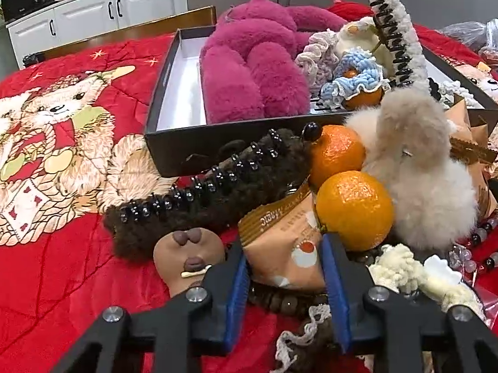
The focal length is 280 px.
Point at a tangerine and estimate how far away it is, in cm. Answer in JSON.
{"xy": [355, 210], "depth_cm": 12.1}
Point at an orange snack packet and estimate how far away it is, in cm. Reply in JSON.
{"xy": [286, 250], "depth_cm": 10.9}
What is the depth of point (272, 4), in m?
0.25
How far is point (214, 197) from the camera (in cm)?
14.1
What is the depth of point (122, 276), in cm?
12.6
